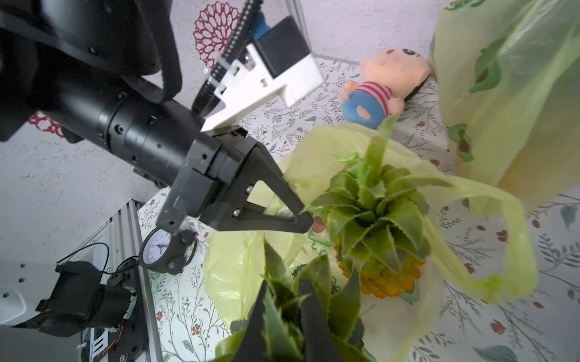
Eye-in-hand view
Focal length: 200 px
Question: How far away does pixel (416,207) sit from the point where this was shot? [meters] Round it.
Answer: 0.14 meters.

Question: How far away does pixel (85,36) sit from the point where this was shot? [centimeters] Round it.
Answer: 11 centimeters.

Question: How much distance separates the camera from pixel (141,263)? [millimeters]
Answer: 409 millimeters.

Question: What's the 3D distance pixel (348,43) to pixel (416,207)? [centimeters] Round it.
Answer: 59 centimeters.

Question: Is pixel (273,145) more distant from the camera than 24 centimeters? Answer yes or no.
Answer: Yes.

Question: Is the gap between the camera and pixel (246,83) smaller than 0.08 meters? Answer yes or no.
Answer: No.

